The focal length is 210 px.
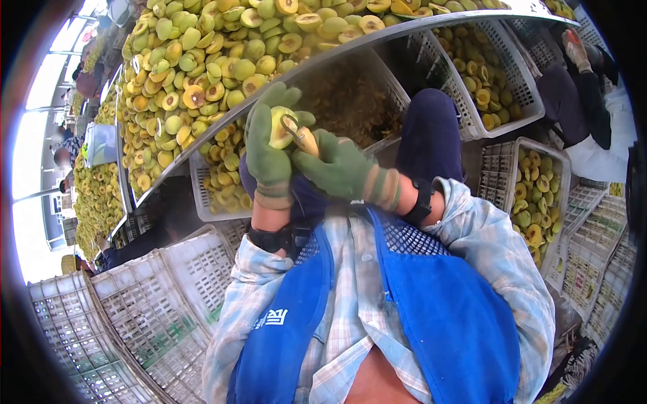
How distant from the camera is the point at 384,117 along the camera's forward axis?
67.7cm

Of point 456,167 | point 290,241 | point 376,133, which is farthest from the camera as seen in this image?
point 376,133

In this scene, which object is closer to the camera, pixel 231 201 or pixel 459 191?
pixel 459 191

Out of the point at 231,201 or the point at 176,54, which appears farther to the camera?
the point at 231,201

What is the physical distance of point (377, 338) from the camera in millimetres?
125

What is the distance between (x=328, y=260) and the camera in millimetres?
225

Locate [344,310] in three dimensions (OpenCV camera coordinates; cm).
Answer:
(1.5, 10.0, 15.7)

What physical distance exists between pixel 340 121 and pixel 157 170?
0.69 metres

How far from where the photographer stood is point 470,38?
1.540 feet

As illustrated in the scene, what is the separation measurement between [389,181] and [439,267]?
4.59 inches

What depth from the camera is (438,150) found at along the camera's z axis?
34.2 centimetres

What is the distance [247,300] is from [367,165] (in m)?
0.23

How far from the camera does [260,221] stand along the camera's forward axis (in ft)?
0.95

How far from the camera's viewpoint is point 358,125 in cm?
69.2

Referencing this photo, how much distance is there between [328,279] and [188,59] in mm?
598

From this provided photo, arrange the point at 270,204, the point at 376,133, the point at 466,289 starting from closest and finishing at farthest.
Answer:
the point at 466,289
the point at 270,204
the point at 376,133

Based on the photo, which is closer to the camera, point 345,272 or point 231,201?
point 345,272

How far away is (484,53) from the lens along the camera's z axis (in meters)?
0.46

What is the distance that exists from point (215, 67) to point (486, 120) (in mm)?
827

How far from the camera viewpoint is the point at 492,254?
0.17 meters

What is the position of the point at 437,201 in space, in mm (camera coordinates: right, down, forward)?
(147, 10, 246)

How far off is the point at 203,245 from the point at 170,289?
0.21 metres

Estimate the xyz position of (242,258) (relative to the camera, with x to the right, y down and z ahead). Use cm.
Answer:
(-13.1, 10.0, 29.2)
